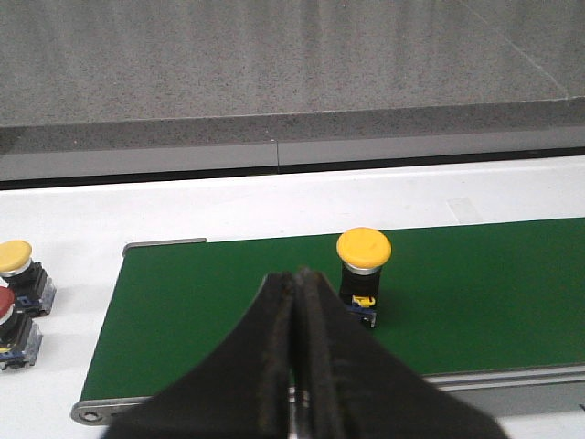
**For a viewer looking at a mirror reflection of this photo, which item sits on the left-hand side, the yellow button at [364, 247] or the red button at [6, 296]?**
the yellow button

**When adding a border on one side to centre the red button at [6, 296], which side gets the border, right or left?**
left

